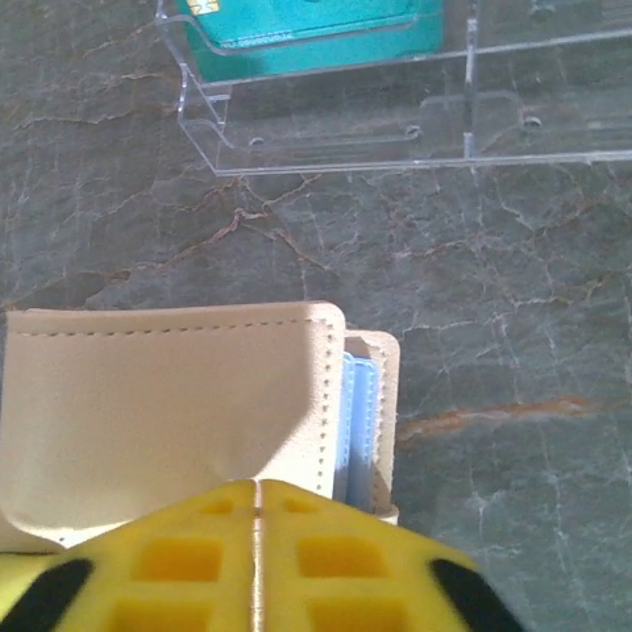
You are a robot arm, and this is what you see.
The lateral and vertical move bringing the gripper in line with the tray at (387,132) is 46 millimetres to the right and 49 millimetres up.
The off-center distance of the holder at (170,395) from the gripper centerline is 16 millimetres to the left.
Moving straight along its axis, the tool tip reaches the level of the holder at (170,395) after 6 millimetres.
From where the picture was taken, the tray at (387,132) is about 187 millimetres away.
